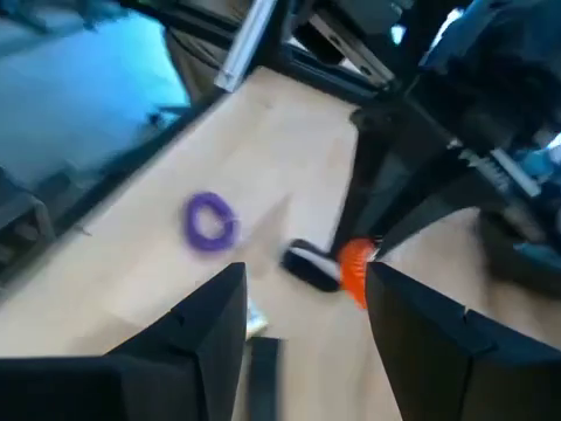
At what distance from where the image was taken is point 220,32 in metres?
0.561

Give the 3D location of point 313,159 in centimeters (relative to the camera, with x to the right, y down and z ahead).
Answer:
(3.6, -5.6, 41.7)

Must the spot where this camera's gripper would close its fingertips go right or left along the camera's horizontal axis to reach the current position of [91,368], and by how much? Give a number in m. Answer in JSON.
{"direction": "left", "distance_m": 0.027}

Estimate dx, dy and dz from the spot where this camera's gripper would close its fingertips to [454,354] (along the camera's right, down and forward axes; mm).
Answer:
(19, 6, -45)

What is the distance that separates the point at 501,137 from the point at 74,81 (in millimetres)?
2026

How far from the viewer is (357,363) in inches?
10.07

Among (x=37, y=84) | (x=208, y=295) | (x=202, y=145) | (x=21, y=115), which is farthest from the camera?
(x=37, y=84)

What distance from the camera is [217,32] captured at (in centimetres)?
55.9

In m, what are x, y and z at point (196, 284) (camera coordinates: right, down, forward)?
(-0.058, 0.052, 0.264)

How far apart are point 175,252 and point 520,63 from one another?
0.761 feet

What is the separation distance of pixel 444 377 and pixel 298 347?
7.69 inches

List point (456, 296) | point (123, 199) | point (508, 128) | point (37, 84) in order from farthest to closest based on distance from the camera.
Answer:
point (37, 84)
point (456, 296)
point (123, 199)
point (508, 128)

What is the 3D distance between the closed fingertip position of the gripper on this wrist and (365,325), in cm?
19.0

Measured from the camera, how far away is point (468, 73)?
0.164 m

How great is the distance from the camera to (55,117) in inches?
61.30

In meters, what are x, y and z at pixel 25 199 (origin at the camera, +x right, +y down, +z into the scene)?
(-0.143, -0.006, 0.210)

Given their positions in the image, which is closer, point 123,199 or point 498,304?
point 123,199

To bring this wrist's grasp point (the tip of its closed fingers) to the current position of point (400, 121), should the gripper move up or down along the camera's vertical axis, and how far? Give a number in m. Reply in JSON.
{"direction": "up", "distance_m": 0.058}

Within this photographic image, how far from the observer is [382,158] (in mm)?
176

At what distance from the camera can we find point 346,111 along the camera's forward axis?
0.523 meters

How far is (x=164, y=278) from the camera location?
0.851 feet

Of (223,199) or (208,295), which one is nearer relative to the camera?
(208,295)

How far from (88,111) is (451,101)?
1.785 meters

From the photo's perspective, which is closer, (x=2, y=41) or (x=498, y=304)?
(x=498, y=304)

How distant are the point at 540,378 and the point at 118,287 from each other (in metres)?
0.244

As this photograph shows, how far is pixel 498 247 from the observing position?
352mm

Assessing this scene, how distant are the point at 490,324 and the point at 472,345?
0.010m
